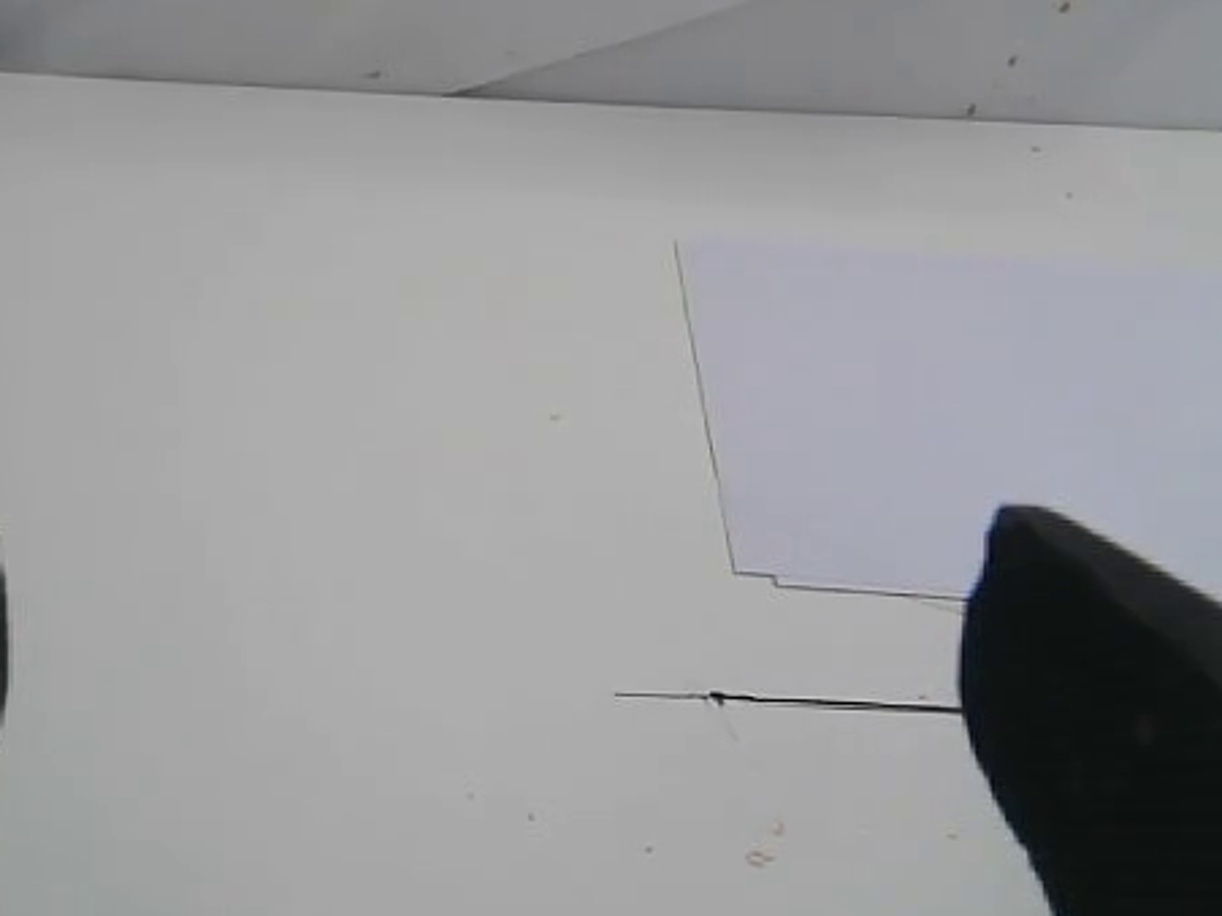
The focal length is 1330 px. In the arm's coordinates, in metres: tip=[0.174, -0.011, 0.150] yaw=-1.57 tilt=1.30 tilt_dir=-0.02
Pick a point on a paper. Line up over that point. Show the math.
Paper: at (892, 397)
Where the gripper would land: below the picture
Offset right in the picture: about 0.166 m
Offset up in the picture: about 0.298 m
Picture right, in the arm's axes = (cos(yaw), sin(yaw)) = (cos(-1.57), sin(-1.57)) = (0.001, -1.000)
Picture up, in the arm's axes = (-sin(yaw), cos(yaw)) = (1.000, 0.001)
Move = offset right * picture right + offset up * picture up = 0.166 * (0.001, -1.000) + 0.298 * (1.000, 0.001) = (0.298, -0.166) m
Goal = tip + move = (0.174, -0.011) + (0.298, -0.166) = (0.472, -0.177) m
Distance to move = sqrt(0.298^2 + (-0.166)^2) = 0.341 m
Lined up before the move (within 0.02 m)? 0.341 >= 0.02, so no
